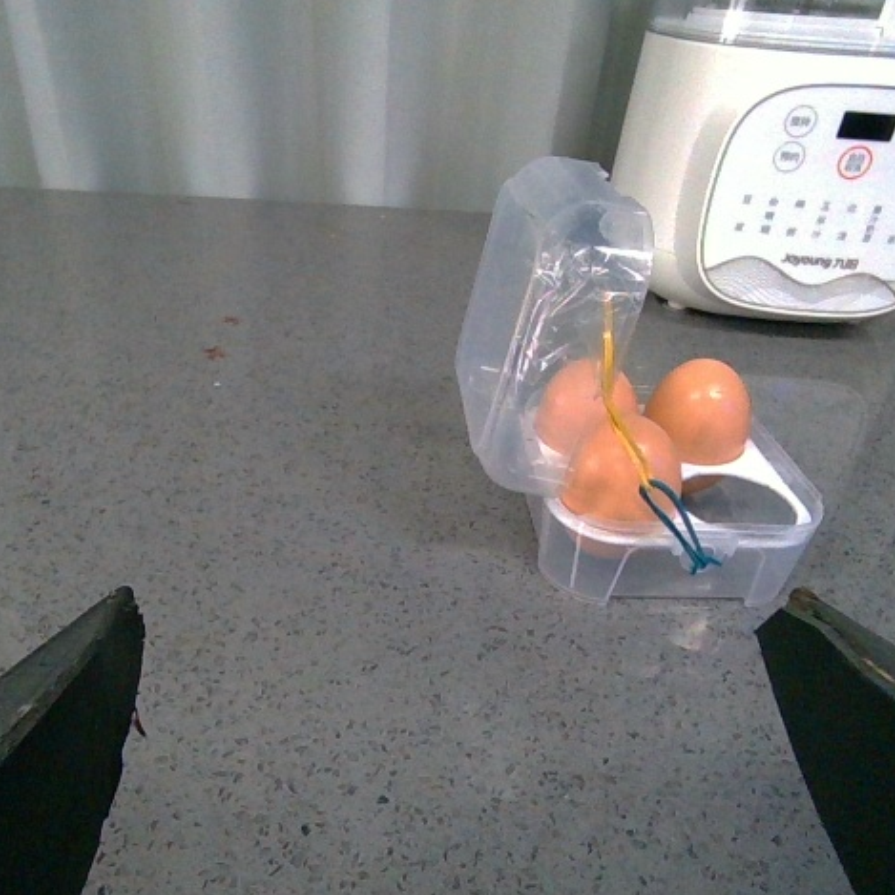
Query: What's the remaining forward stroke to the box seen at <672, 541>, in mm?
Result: 126
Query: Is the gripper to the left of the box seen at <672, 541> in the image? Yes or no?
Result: yes
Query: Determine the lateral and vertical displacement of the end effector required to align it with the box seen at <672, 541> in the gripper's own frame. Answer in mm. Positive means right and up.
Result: 87, -81
